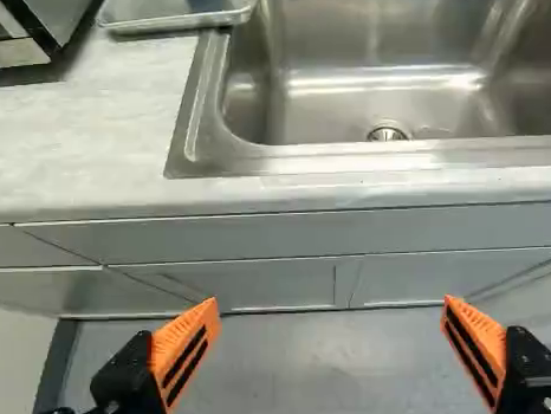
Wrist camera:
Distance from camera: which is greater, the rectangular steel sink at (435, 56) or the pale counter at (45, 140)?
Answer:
the rectangular steel sink
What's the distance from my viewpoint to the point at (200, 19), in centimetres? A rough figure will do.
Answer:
46 centimetres
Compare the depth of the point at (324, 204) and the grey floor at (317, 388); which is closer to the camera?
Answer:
the point at (324, 204)
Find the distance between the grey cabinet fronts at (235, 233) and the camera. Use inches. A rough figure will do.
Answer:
15 inches
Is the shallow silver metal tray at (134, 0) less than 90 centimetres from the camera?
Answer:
yes
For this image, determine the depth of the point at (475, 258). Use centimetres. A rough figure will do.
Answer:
47 centimetres
